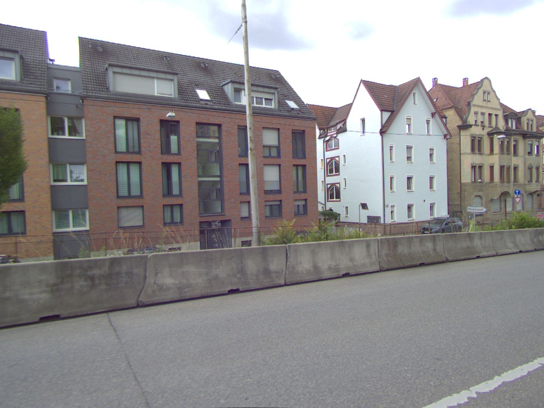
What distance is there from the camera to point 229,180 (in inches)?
972

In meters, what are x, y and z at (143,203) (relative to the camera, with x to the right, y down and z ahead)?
(-8.42, -0.03, 21.55)

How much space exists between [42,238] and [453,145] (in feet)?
137

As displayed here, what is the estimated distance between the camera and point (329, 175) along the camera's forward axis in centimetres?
3896

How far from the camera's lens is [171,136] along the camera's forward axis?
22.9 metres

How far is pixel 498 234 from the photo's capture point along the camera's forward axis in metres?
12.7

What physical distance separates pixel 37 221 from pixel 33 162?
325 centimetres

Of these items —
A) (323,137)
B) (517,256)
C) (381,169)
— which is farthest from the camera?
(323,137)

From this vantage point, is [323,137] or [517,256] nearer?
[517,256]

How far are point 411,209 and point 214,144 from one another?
21726mm

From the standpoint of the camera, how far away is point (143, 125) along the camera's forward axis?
2155 centimetres

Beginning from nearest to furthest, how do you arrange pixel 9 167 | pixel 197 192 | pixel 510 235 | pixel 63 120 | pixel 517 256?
pixel 9 167, pixel 517 256, pixel 510 235, pixel 63 120, pixel 197 192

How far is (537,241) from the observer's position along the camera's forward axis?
14175mm

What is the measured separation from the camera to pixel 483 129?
41872 mm

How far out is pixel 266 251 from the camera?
705 centimetres

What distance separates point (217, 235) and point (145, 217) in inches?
221

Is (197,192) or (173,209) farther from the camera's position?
(197,192)

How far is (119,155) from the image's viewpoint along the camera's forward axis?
20.7 m

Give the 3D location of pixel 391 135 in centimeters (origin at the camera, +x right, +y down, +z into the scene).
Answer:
(1170, -647, 3365)

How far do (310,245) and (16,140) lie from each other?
7904mm

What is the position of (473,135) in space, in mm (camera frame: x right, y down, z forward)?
(23682, -7749, 40865)

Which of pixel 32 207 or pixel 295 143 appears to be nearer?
pixel 32 207

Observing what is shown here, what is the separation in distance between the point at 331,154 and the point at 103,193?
25.5 m
